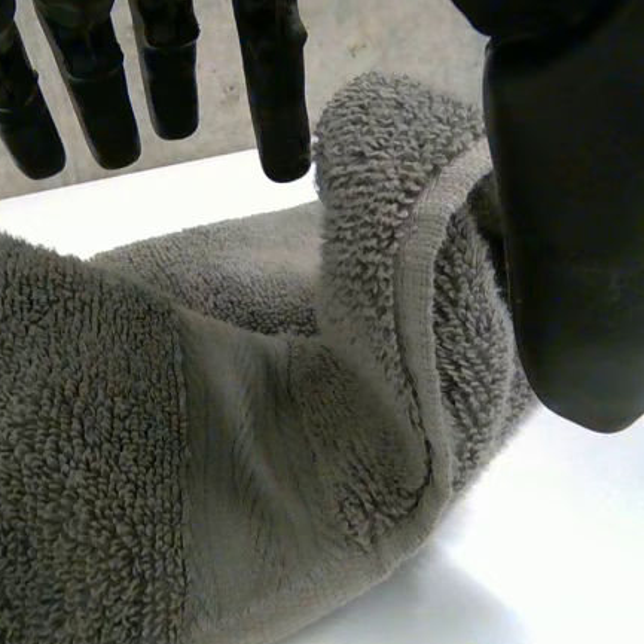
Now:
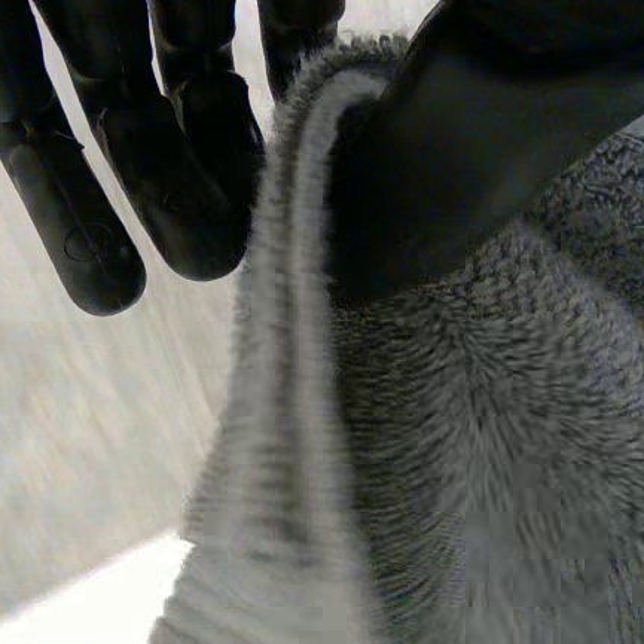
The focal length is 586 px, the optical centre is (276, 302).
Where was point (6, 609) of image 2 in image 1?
out of view
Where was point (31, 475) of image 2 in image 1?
out of view
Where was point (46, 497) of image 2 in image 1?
out of view
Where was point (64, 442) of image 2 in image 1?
out of view
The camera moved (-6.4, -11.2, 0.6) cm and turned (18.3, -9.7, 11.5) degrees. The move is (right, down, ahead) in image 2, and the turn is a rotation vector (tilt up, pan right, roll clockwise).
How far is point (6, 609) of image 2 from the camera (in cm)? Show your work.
In image 1: out of view, so can't triangulate
Depth by eye ≈ 55.8 cm
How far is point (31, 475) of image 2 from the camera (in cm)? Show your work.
In image 1: out of view, so can't triangulate
Depth by eye ≈ 57.9 cm
